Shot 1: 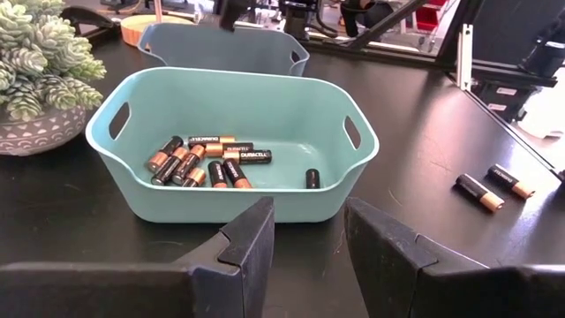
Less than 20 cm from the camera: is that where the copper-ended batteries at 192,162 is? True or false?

false

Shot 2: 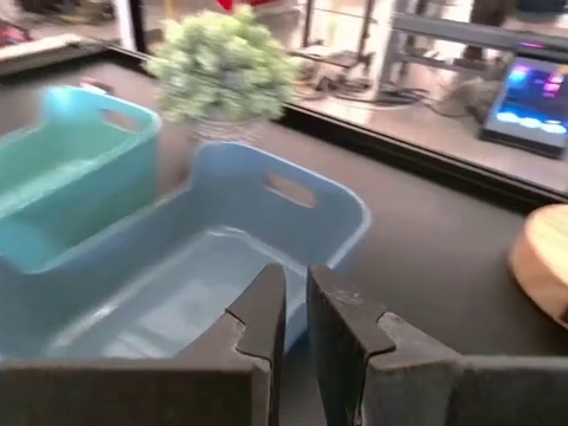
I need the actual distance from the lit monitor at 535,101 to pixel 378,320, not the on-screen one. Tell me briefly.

Around 252.6 cm.

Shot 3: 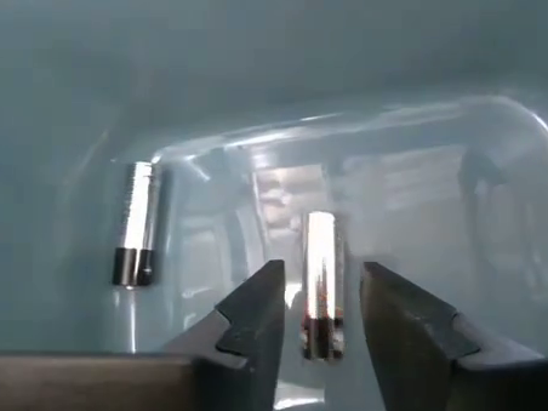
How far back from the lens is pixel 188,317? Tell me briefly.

Roughly 12.0 cm from the viewpoint.

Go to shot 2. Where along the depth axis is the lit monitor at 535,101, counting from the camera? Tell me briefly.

Looks like 213.8 cm.

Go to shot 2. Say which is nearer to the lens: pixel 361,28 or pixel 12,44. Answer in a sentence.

That's pixel 12,44.

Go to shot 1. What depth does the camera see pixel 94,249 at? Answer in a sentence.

Pixel 94,249 sits about 23.8 cm away.

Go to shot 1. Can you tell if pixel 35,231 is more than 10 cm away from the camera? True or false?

true

